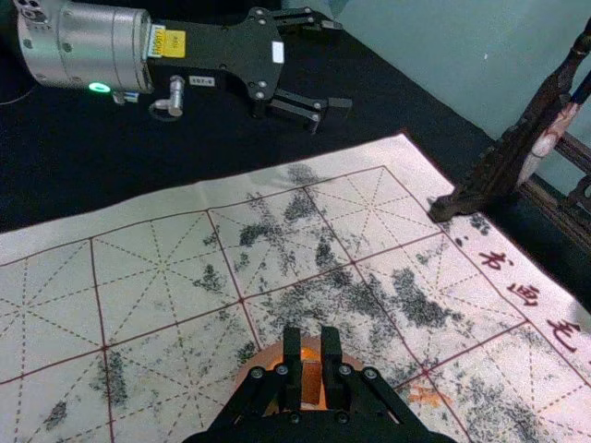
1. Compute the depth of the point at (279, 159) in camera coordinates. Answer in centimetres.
It's about 39.1 cm away.
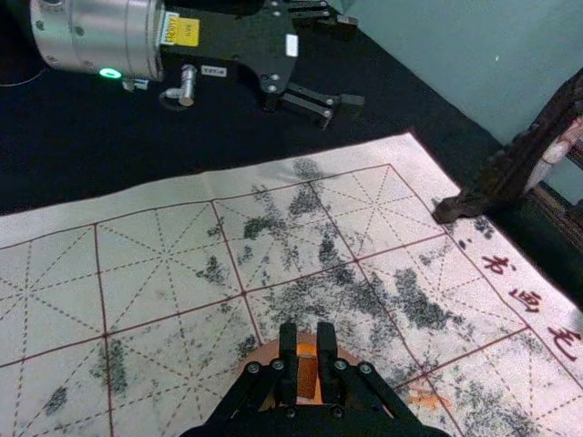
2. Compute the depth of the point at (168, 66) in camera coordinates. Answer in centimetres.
It's about 25.3 cm away.
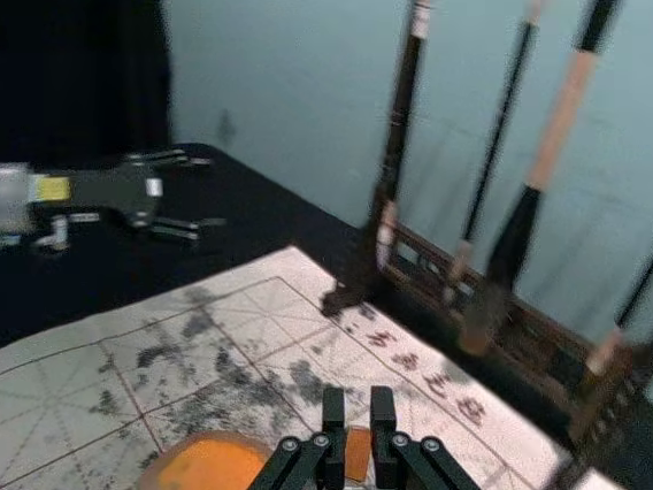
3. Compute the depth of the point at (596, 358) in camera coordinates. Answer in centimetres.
It's about 28.3 cm away.
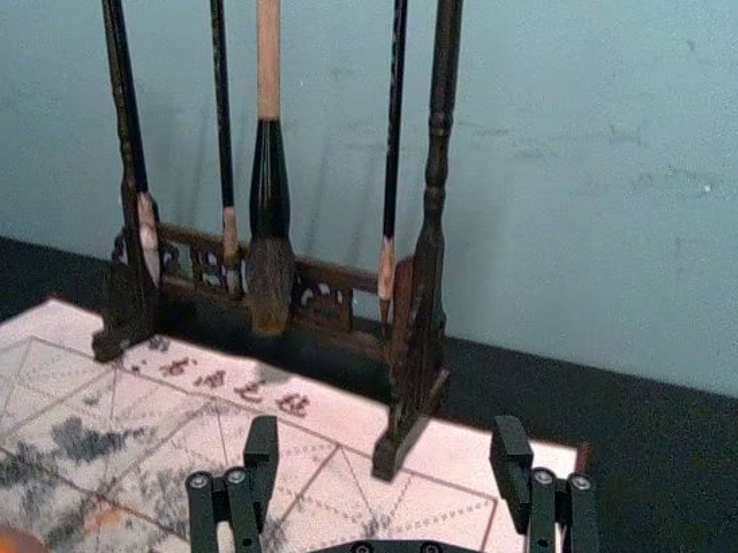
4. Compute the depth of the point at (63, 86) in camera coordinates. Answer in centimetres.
It's about 55.4 cm away.
